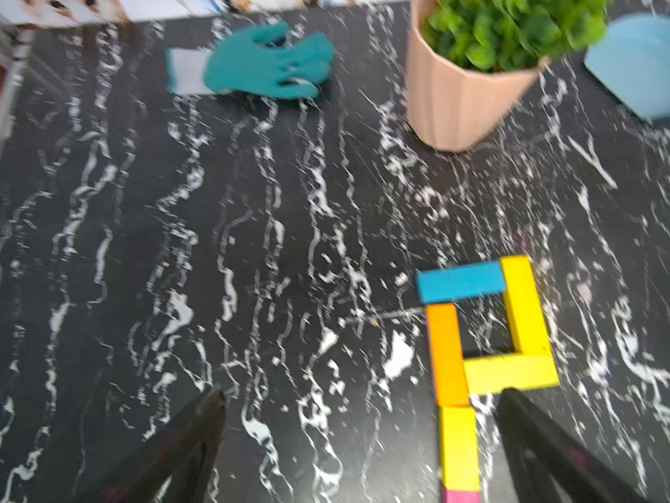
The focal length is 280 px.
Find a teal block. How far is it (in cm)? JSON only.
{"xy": [477, 279], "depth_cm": 29.8}
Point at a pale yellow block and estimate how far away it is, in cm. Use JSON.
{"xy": [494, 374], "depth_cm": 27.1}
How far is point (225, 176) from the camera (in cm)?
34.7
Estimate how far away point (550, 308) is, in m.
0.306
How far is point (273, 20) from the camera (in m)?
0.429
